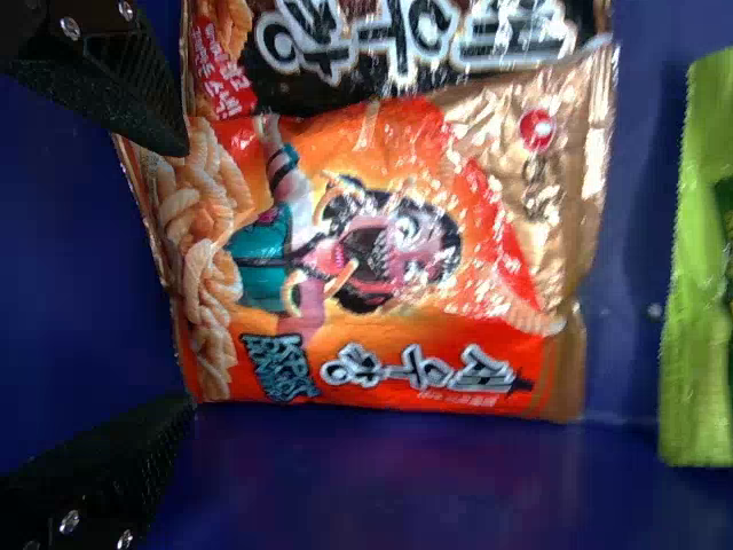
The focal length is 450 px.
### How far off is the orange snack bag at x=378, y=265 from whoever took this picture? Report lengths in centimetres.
19.4 centimetres

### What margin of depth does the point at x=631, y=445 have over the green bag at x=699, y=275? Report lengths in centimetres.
3.2 centimetres

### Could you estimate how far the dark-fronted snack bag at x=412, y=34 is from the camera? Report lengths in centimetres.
18.6 centimetres

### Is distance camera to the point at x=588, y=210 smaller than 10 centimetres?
no

